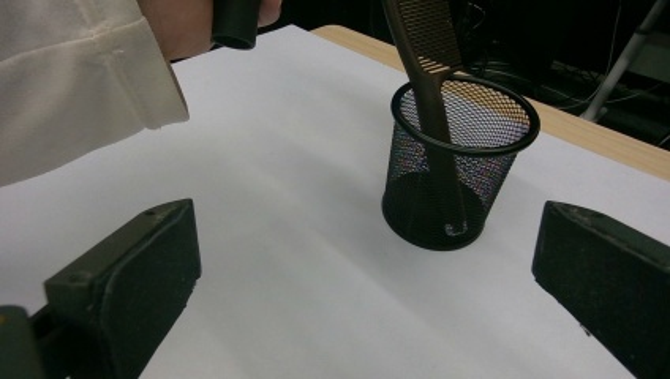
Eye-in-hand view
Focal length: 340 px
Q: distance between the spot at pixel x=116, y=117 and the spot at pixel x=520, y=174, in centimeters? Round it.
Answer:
Straight line: 32cm.
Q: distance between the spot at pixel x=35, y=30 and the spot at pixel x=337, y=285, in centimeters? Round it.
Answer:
Straight line: 20cm.
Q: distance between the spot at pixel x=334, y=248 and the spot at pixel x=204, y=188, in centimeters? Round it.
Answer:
Straight line: 13cm.
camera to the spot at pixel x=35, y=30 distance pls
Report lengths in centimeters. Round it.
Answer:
The camera is 14cm from the spot at pixel x=35, y=30.
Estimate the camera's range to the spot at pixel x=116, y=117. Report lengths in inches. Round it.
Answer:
About 6in.
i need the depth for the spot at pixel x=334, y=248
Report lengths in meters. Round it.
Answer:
Around 0.26m.
